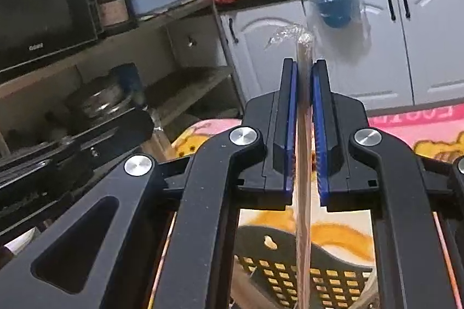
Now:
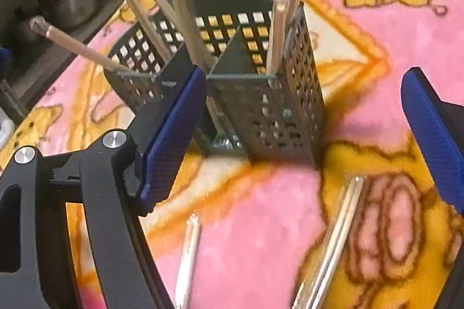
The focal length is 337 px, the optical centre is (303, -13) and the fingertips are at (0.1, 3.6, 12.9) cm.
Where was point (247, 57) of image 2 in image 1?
out of view
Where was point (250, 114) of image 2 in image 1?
out of view
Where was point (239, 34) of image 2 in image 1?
[309, 284]
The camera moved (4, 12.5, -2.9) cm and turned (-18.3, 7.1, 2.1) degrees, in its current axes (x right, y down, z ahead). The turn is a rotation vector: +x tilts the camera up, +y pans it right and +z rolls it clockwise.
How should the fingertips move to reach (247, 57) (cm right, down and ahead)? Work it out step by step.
In image 1: out of view, so can't triangulate
Depth ~ 29.1 cm
Right of the camera ~ -5.0 cm
Down from the camera ~ 6.2 cm
From the fingertips = (right, down, depth) - fingertips = (-5.0, 6.2, 29.1) - (0.1, 3.6, 12.9) = (-5.1, 2.6, 16.2) cm
Between the fingers? no
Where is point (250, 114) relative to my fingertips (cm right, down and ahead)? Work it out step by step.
In image 1: out of view, so can't triangulate
Depth ~ 24.2 cm
Right of the camera ~ -4.1 cm
Down from the camera ~ 9.6 cm
From the fingertips = (right, down, depth) - fingertips = (-4.1, 9.6, 24.2) - (0.1, 3.6, 12.9) = (-4.2, 6.0, 11.3) cm
Between the fingers? no
